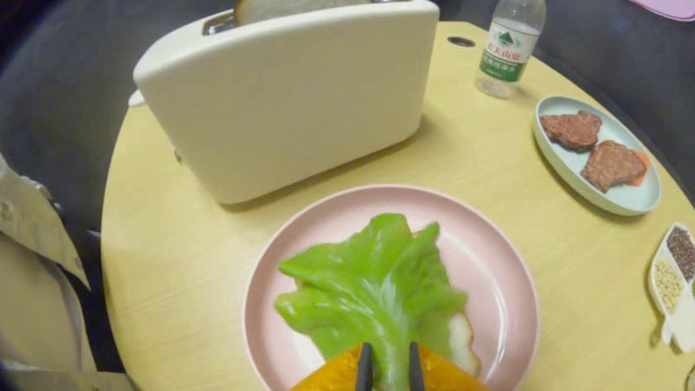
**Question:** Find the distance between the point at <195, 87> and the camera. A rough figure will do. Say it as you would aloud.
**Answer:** Fourteen centimetres

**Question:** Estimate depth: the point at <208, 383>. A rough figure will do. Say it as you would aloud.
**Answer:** Seventeen centimetres

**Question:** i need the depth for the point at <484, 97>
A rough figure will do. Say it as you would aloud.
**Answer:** Thirty-five centimetres

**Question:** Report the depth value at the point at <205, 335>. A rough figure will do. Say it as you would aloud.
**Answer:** Nineteen centimetres

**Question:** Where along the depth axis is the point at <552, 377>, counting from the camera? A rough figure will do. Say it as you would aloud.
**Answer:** Fifteen centimetres

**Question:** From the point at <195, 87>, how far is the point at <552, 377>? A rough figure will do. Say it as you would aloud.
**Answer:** Thirty-five centimetres

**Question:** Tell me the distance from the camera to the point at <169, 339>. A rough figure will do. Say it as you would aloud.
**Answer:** Nineteen centimetres

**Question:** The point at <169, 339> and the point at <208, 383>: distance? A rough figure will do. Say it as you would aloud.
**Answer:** Six centimetres

